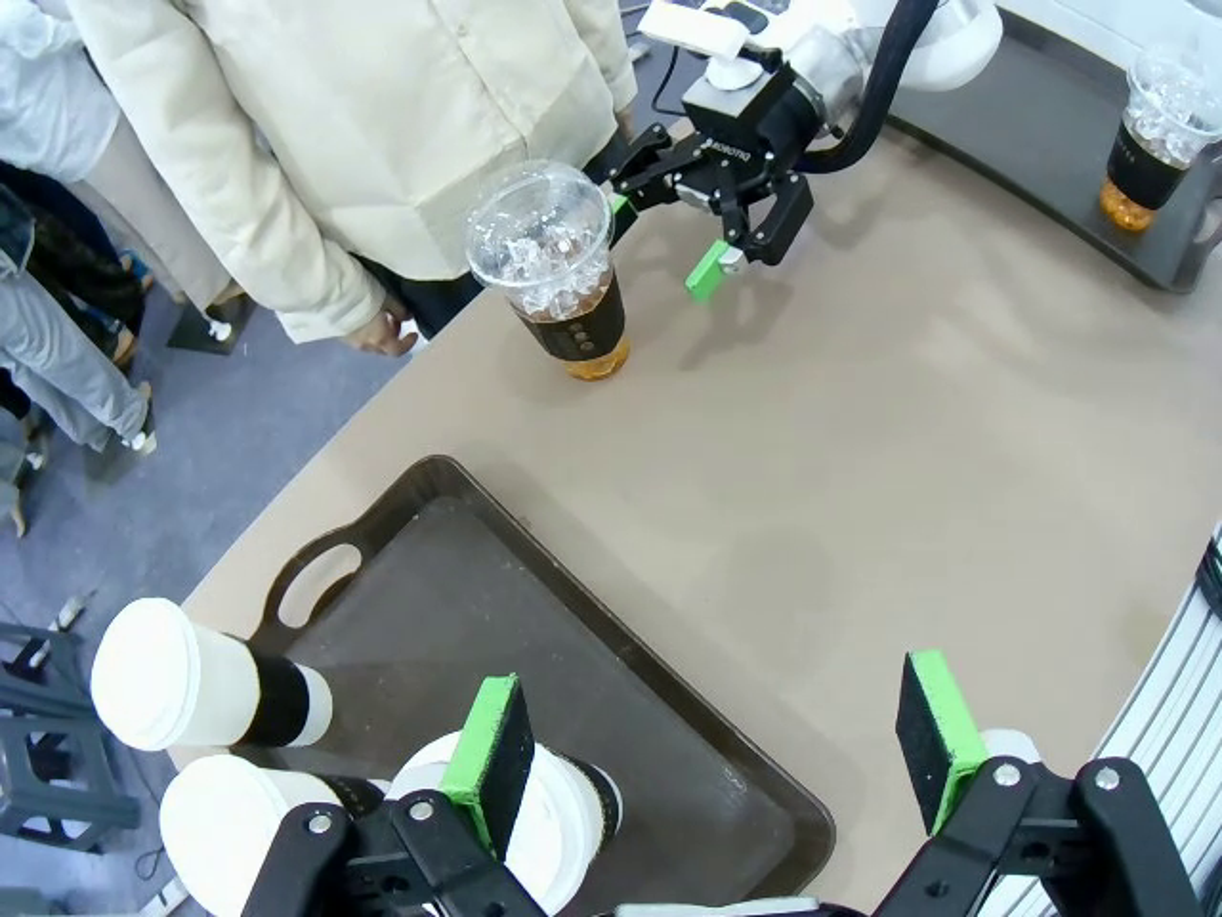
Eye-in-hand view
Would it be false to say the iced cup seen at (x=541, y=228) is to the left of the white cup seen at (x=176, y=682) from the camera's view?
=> yes
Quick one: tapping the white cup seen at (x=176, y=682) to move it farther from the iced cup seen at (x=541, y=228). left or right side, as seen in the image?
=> right
